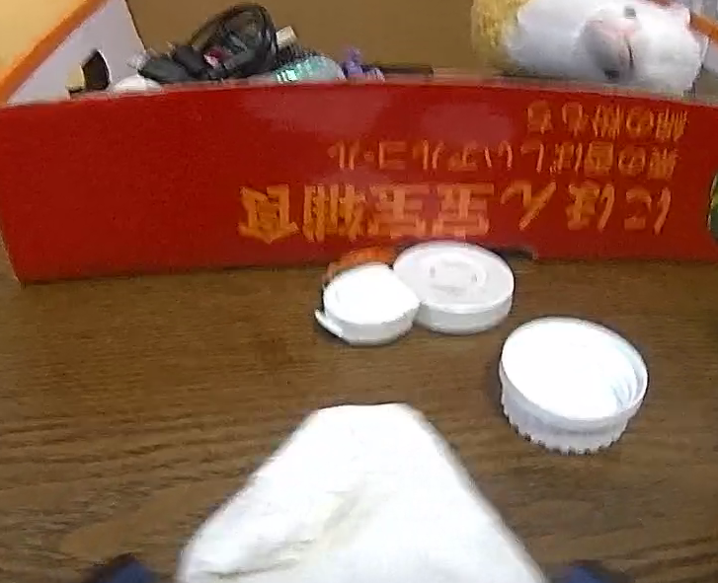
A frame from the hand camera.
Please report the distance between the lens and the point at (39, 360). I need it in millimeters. 216 mm
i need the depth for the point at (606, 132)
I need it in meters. 0.233 m
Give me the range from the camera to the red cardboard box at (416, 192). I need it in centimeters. 24.2 cm
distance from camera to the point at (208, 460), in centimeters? 18.5 cm
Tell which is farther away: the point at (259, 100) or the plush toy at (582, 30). the plush toy at (582, 30)
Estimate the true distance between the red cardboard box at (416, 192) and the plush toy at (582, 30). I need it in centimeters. 11.2 cm
